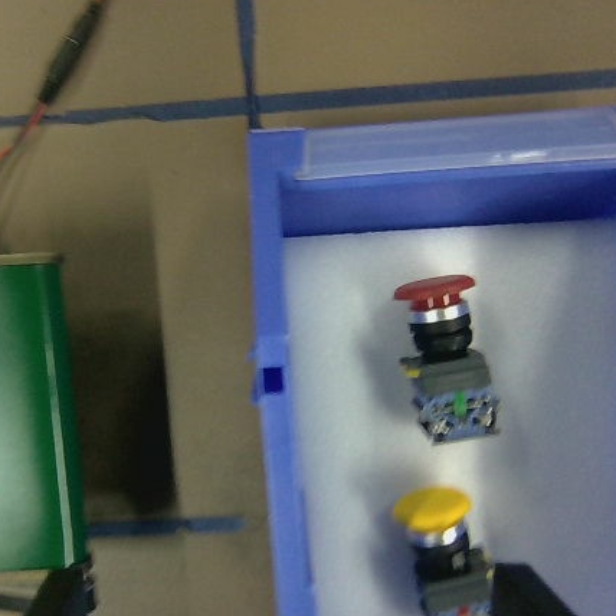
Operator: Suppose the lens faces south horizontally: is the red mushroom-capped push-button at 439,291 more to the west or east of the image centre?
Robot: west
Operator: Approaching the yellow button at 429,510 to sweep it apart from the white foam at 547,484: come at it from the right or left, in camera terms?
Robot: right
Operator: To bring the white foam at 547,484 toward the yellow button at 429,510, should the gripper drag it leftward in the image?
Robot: yes
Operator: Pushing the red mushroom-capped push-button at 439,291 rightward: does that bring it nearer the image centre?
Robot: no
